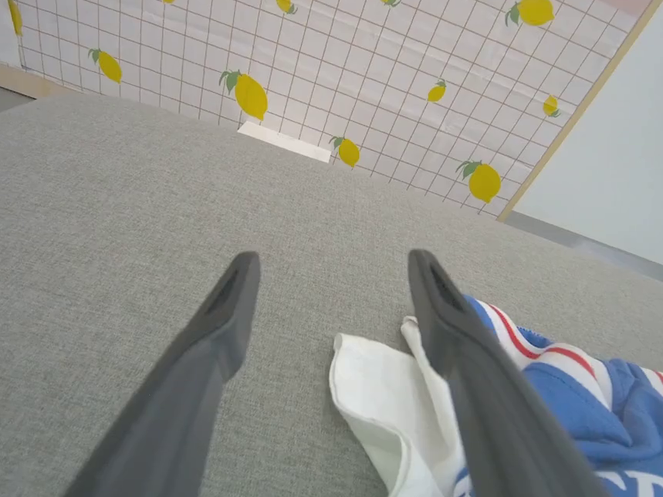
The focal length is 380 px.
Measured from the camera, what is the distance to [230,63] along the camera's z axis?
803 mm

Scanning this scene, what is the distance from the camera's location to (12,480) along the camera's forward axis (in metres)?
0.134

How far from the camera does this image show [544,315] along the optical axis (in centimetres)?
30.8

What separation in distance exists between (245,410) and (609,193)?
1261mm

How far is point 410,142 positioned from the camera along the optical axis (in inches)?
34.28

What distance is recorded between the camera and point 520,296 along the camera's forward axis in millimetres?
317

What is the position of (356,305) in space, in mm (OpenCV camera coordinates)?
(17, 37, 250)

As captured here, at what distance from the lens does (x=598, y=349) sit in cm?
29.7

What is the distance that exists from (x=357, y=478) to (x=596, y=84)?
896 millimetres

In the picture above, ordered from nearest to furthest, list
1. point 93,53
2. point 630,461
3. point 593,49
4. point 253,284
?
point 253,284 < point 630,461 < point 593,49 < point 93,53

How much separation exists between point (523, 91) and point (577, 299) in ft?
1.955

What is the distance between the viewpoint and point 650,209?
110.0cm

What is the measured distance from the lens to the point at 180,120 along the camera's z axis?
1.265ft

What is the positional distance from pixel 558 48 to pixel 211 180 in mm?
759

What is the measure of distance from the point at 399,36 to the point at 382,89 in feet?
0.350

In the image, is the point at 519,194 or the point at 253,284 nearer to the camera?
the point at 253,284

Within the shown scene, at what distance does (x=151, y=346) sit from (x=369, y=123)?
0.769 m

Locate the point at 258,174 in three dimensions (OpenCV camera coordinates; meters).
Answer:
(-0.066, -0.068, 0.336)

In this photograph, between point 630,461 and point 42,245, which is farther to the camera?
point 42,245

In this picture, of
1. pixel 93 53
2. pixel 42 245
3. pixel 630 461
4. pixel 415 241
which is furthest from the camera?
pixel 93 53

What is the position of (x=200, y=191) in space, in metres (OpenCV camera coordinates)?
(-0.102, -0.045, 0.288)

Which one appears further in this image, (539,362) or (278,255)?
(278,255)

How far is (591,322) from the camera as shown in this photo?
12.69 inches
